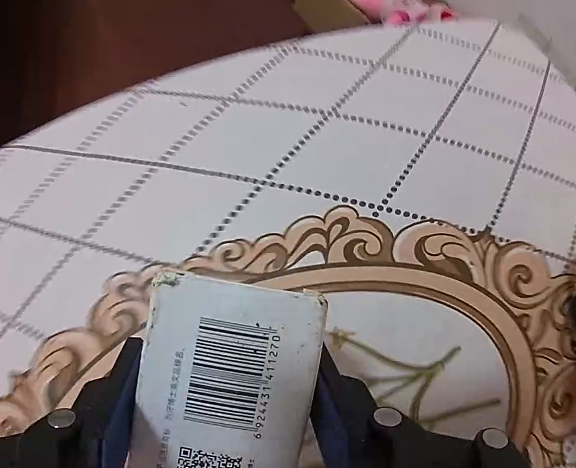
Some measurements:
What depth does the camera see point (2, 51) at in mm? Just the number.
1000

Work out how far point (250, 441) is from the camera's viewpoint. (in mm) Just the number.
86

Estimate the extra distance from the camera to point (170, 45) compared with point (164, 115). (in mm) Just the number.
689

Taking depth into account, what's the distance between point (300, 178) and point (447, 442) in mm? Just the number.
156

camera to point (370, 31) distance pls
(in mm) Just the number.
262

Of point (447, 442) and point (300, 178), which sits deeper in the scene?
point (300, 178)

